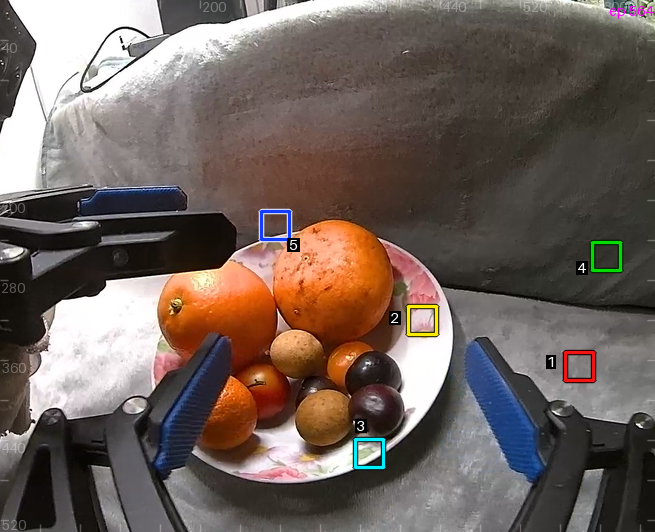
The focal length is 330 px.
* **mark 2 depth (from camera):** 7.0 inches
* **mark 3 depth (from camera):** 4.7 inches
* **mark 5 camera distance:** 10.0 inches
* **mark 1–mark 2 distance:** 4.2 inches
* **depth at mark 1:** 5.8 inches
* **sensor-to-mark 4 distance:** 5.9 inches
